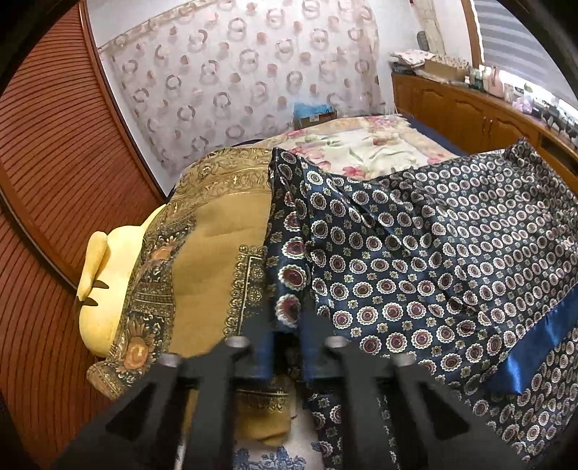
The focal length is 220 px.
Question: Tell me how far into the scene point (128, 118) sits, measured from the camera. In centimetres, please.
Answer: Approx. 134.2 cm

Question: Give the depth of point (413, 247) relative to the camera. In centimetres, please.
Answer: Approx. 17.0 cm

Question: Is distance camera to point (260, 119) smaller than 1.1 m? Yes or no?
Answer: No

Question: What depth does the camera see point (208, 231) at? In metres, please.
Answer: Approx. 0.165 m

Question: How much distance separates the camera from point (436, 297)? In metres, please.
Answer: Approx. 0.143 m

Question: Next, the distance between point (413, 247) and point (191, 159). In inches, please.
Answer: Approx. 79.3 in

